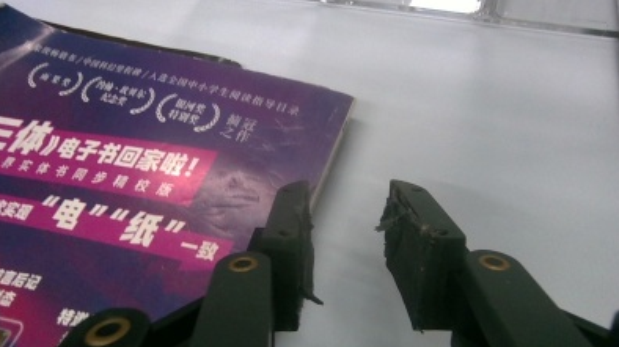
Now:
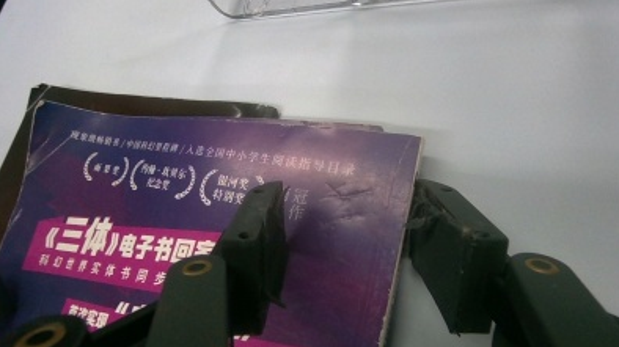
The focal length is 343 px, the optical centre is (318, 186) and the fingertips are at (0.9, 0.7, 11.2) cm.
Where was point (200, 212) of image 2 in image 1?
[153, 127]
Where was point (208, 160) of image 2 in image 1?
[169, 87]
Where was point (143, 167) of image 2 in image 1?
[99, 83]
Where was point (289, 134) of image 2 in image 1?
[250, 77]
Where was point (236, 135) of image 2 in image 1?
[201, 70]
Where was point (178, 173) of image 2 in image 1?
[137, 93]
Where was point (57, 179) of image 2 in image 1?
out of view
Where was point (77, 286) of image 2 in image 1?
out of view
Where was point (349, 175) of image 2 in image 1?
[293, 114]
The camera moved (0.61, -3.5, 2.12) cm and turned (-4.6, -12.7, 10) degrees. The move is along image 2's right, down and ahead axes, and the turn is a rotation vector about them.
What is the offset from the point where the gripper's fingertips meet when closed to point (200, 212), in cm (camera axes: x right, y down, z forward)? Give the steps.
Same point in image 1: (153, 127)
Lens distortion: small
Corrected for the turn = (153, 127) rotated by (4.6, 12.7, -10) degrees = (228, 126)
Parallax in y = 126 - 212 = -86 px
Pixels from centre = 126 - 186 = -60 px
Depth = (focal length * move down - pixels from centre * move ahead) / parallax = (343 * (-3.5) - (-60) * 2.12) / (-86) = (-1200.5 - (-127.2)) / (-86) = -1073.3 / (-86) = 12.5 cm
Right of the camera = (x - centre x) * depth / focal length = (200 - 318) * 12.5 / 343 = -4.3 cm
Down from the camera = (y - centre y) * depth / focal length = (212 - 186) * 12.5 / 343 = 0.9 cm
From the fingertips = (right, down, depth) - fingertips = (-4.3, 0.9, 12.5) - (0.9, 0.7, 11.2) = (-5.2, 0.2, 1.3) cm
Between the fingers? no
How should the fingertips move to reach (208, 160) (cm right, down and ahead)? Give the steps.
Same point in image 1: (169, 87)
Lens distortion: small
Corrected for the turn = (169, 87) rotated by (4.6, 12.7, -10) degrees = (234, 85)
Parallax in y = 85 - 160 = -75 px
Pixels from centre = 85 - 186 = -101 px
Depth = (focal length * move down - pixels from centre * move ahead) / parallax = (343 * (-3.5) - (-101) * 2.12) / (-75) = (-1200.5 - (-214.12)) / (-75) = -986.38 / (-75) = 13.2 cm
Right of the camera = (x - centre x) * depth / focal length = (208 - 318) * 13.2 / 343 = -4.2 cm
Down from the camera = (y - centre y) * depth / focal length = (160 - 186) * 13.2 / 343 = -1.0 cm
From the fingertips = (right, down, depth) - fingertips = (-4.2, -1.0, 13.2) - (0.9, 0.7, 11.2) = (-5.1, -1.7, 2.0) cm
Between the fingers? no
